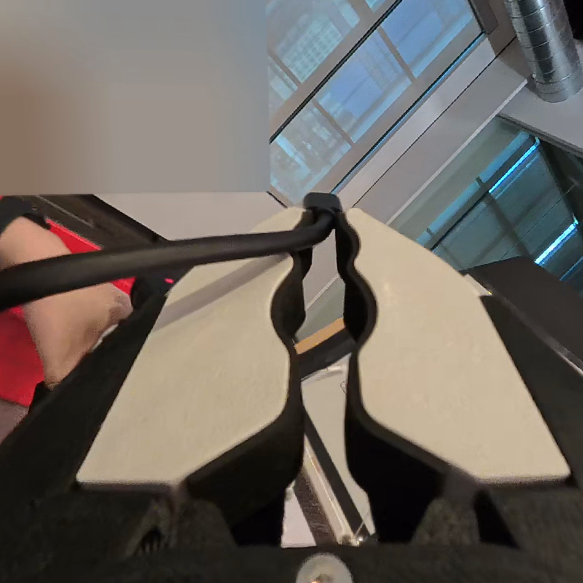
Query: What's the z-distance of pixel <294, 240> from the camera? Use inches. Reply in plain English.
Result: Depth: 4.3 in.
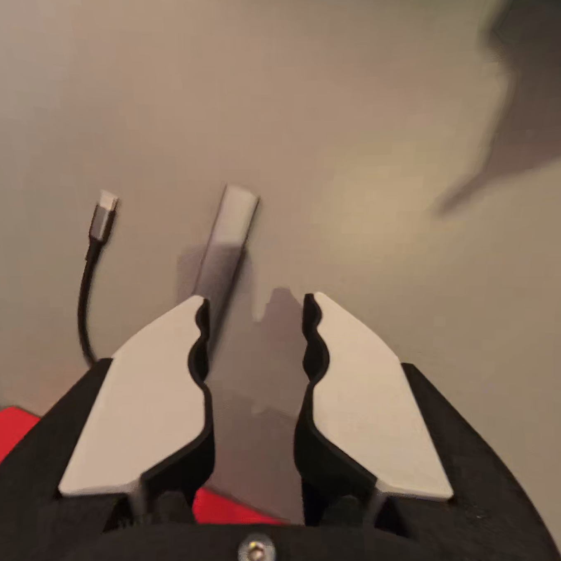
Query: What's the z-distance of the pale grey desk at <336, 139> from the camera? Use inches. Reply in plain English.
Result: Depth: 8.0 in.
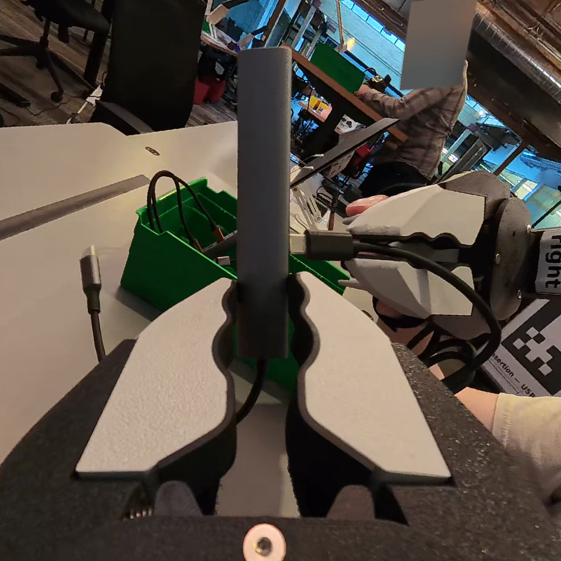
Query: What's the z-distance of the hub at <263, 203> from the camera? Use inches. Reply in plain English.
Result: Depth: 5.4 in.
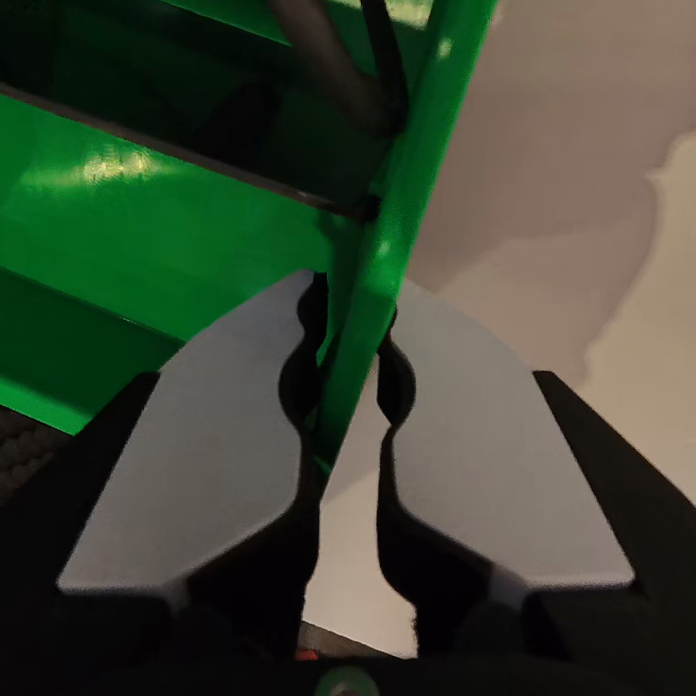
Query: What's the z-distance of the green bin at <447, 88> from the camera? Use inches. Reply in plain English.
Result: Depth: 3.1 in.
